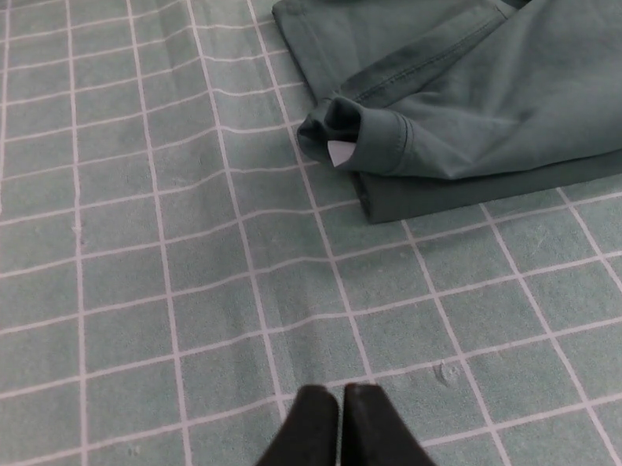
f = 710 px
Which is further into the scene, pixel (x=265, y=271) or pixel (x=145, y=91)?
Pixel (x=145, y=91), by depth.
If I'm looking through this camera, how far away is pixel (x=539, y=23), in cm?
Approximately 45.1 cm.
How far off is pixel (x=554, y=19) from whoever took this picture, in cm?
45.1 cm from the camera.
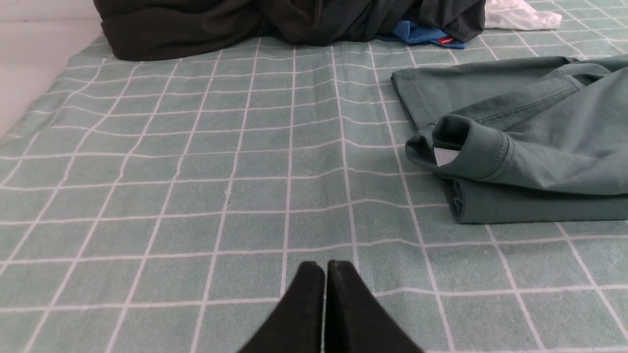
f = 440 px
Which is further into the scene, pixel (x=23, y=159) or pixel (x=584, y=261)?
Pixel (x=23, y=159), by depth.
If I'm looking through this camera, how far away is pixel (x=421, y=16), in cm?
Approximately 54.3 cm.
How far off is pixel (x=287, y=334) from whoever took this picture, in cm?
7.9 cm from the camera.
